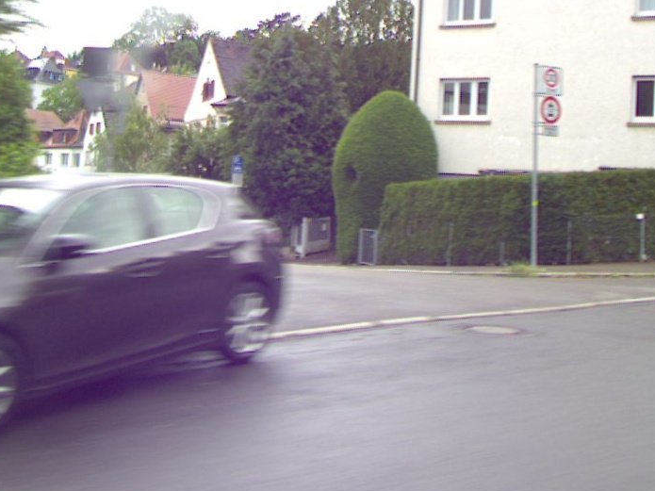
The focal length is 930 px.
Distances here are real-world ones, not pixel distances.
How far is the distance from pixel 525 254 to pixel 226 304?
15.9 metres

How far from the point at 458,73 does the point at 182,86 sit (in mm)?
50706

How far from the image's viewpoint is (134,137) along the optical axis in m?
67.1

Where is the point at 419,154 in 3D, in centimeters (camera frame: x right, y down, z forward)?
(282, -272, 2876)

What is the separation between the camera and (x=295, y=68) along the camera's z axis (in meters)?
35.0

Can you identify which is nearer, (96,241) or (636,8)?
(96,241)

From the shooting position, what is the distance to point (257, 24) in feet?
135

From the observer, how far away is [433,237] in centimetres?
2385

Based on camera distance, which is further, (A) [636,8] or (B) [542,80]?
(A) [636,8]

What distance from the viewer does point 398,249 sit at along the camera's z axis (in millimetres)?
25724

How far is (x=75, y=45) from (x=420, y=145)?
1377 centimetres

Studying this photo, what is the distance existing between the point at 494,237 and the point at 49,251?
18051 mm

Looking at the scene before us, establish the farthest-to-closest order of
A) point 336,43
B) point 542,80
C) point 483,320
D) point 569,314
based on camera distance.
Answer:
point 336,43 → point 542,80 → point 569,314 → point 483,320

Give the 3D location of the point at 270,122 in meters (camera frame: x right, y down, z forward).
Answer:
(-2.10, -4.24, 33.18)

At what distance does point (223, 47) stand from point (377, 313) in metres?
53.4

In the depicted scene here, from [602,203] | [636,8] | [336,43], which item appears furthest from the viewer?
[336,43]

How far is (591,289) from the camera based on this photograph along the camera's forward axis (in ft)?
38.7

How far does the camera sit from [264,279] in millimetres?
7428

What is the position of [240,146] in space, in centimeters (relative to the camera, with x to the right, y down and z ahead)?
(-334, -363, 3505)

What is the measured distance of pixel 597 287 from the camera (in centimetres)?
1213

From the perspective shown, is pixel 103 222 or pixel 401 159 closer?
pixel 103 222

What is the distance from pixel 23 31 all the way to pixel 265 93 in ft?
75.7

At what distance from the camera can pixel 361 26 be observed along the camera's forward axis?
41127 millimetres
